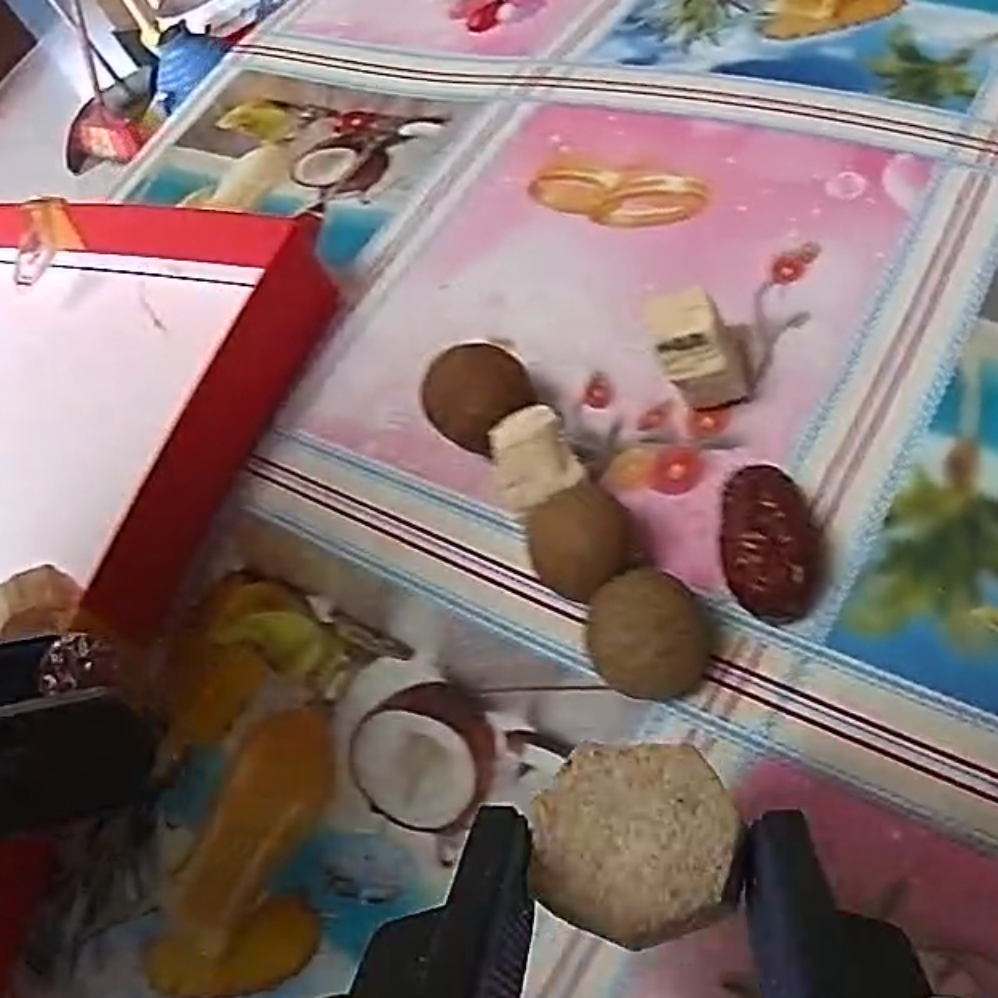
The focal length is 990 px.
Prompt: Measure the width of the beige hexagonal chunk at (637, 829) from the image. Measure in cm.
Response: It's about 2.4cm across.

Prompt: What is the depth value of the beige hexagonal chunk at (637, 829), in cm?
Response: That's 11.4cm.

